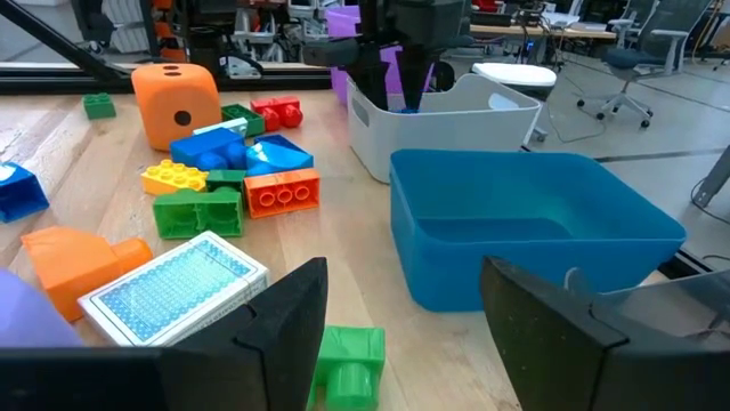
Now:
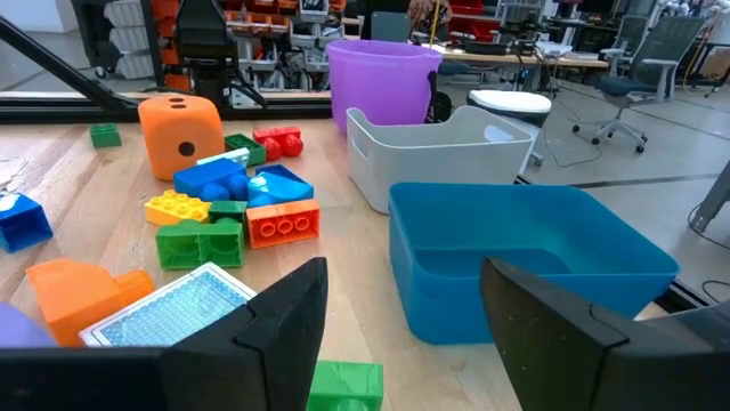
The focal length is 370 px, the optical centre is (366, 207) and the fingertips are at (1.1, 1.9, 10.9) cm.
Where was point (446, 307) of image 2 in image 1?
[449, 274]
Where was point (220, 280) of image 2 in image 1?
[219, 248]
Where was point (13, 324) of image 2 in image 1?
[12, 292]
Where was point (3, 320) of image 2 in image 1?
[4, 287]
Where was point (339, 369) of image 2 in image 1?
[340, 334]
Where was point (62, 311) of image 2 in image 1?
[59, 278]
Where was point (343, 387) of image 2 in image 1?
[344, 352]
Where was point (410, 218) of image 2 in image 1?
[411, 186]
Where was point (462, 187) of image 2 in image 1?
[466, 154]
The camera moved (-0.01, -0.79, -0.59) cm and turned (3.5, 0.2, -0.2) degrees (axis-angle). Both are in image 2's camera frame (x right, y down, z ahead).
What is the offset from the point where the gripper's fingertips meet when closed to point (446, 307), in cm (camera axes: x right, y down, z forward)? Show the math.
Same point in image 1: (449, 274)
Lens distortion: small
Without the rotation = (449, 274) rotated by (-3.5, -0.2, 0.2) degrees = (448, 298)
Parallax in y = 298 − 307 = -9 px, too small to triangulate
Depth ≈ 23.2 cm
Right of the camera = (x − centre x) × depth / focal length = (446 − 366) × 23.2 / 370 = 5.0 cm
Down from the camera = (y − centre y) × depth / focal length = (307 − 207) × 23.2 / 370 = 6.3 cm
Offset = (right, down, depth) − fingertips = (5.0, 6.3, 23.2) − (1.1, 1.9, 10.9) = (3.9, 4.4, 12.3) cm
Would closing now pinch that exact spot? no
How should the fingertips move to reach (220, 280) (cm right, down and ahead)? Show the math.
Same point in image 1: (219, 248)
Lens distortion: small
Without the rotation = (219, 248) rotated by (-3.5, -0.2, 0.2) degrees = (216, 271)
Parallax in y = 271 − 280 = -9 px, too small to triangulate
Depth ≈ 26.7 cm
Right of the camera = (x − centre x) × depth / focal length = (220 − 366) × 26.7 / 370 = -10.5 cm
Down from the camera = (y − centre y) × depth / focal length = (280 − 207) × 26.7 / 370 = 5.3 cm
Offset = (right, down, depth) − fingertips = (-10.5, 5.3, 26.7) − (1.1, 1.9, 10.9) = (-11.6, 3.4, 15.8) cm
Would closing now pinch that exact spot? no
